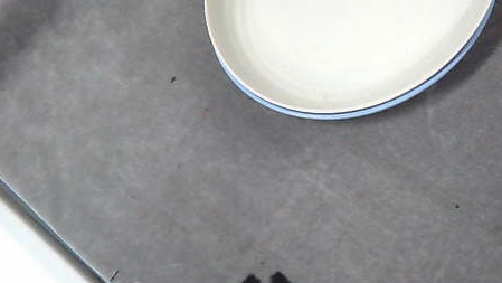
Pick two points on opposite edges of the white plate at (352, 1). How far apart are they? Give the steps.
Real size: about 19.4 cm
Edge pixels: (205, 11), (491, 11)
Apparent size = 491 - 205 = 286 px
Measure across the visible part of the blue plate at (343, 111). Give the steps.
Real size: about 19.4 cm
Edge pixels: (205, 11), (491, 11)
Apparent size = 491 - 205 = 286 px
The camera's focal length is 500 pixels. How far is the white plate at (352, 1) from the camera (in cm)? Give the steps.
Distance from the camera = focal length * real size / apparent size = 500 * 19.4 / 286 = 33.9 cm
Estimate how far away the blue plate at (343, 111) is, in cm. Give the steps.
Distance from the camera = focal length * real size / apparent size = 500 * 19.4 / 286 = 33.9 cm
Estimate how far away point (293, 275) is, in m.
0.325
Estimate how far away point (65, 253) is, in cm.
39.0
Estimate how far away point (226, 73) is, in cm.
35.5
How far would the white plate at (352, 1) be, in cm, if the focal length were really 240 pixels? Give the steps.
Distance from the camera = focal length * real size / apparent size = 240 * 19.4 / 286 = 16.3 cm
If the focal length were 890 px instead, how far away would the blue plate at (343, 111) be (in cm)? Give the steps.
Distance from the camera = focal length * real size / apparent size = 890 * 19.4 / 286 = 60.4 cm
